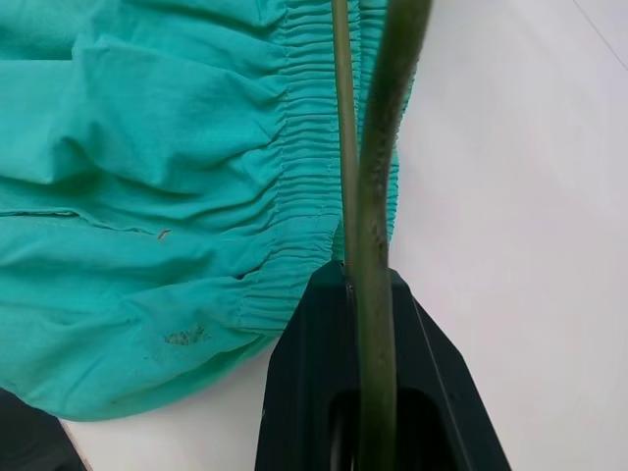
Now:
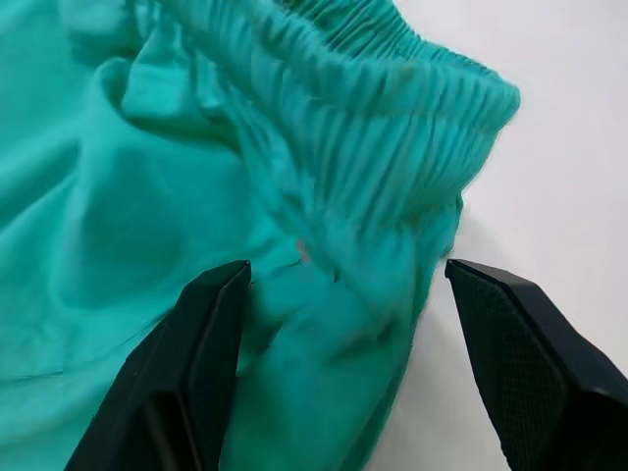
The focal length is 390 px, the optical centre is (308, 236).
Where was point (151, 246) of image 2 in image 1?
[241, 282]
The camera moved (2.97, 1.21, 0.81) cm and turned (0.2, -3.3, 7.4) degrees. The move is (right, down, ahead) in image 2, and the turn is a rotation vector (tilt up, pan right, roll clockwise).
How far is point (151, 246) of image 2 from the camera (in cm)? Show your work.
Match in image 1: (241, 282)
Lens distortion: small
Without the rotation = (241, 282) rotated by (-0.2, 3.3, -7.4) degrees = (270, 290)
Parallax in x = 270 - 151 = 119 px
Pixels from centre = 270 - 308 = -38 px
Depth = (focal length · move right - pixels from centre · move ahead) / parallax = (390 · 2.97 - (-38) · 0.81) / 119 = (1158.3 - (-30.78)) / 119 = 1189.08 / 119 = 10.0 cm
